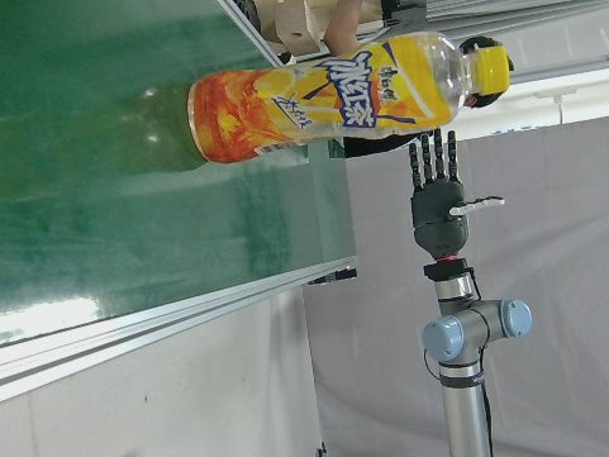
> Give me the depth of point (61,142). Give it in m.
0.26
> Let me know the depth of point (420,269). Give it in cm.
158
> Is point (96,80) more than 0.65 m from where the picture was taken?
No
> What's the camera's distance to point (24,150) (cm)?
23
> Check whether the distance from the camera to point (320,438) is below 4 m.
Yes
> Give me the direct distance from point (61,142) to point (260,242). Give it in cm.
32
